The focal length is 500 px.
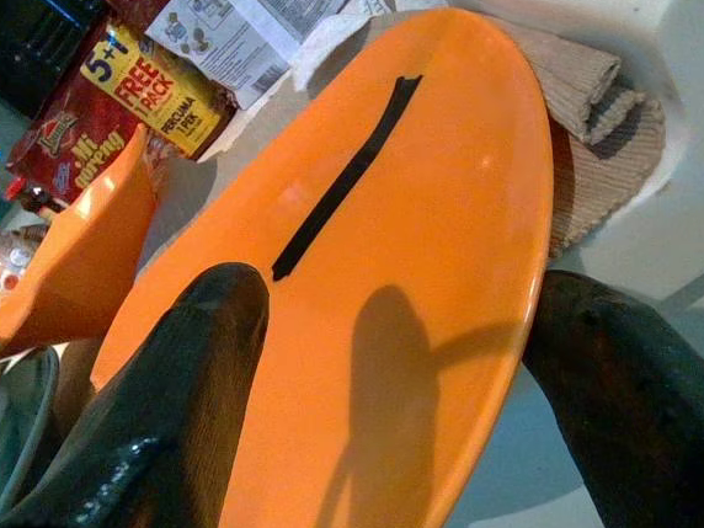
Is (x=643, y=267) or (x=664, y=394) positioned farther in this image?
(x=643, y=267)

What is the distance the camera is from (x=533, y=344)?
3.39 inches

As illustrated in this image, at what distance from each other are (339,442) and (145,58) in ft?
1.351

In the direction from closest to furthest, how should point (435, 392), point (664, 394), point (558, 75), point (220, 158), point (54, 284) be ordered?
point (664, 394)
point (435, 392)
point (558, 75)
point (54, 284)
point (220, 158)

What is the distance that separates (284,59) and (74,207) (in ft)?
0.735

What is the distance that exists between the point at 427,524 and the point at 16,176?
0.534 meters

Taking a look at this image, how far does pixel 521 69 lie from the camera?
118mm

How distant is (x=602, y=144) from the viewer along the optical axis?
0.360 feet

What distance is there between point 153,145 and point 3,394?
261mm

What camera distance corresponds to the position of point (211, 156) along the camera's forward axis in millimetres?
421

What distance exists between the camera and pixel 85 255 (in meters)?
0.283

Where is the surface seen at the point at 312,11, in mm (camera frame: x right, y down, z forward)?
(-32, -203, 392)

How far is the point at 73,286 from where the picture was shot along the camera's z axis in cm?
28.4

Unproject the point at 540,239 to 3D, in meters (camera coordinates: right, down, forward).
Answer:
(0.035, -0.005, 0.090)

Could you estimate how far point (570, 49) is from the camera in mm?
112

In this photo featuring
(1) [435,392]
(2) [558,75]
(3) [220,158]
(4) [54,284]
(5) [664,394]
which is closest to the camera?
(5) [664,394]

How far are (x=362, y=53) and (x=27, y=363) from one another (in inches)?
9.94

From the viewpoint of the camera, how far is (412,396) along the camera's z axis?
0.097m

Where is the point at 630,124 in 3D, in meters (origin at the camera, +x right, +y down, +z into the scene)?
(0.060, -0.030, 0.105)

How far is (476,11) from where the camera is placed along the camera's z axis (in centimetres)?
16.0

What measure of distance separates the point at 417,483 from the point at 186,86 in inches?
17.08

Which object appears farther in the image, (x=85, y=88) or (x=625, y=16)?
(x=85, y=88)

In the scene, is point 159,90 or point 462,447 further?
point 159,90
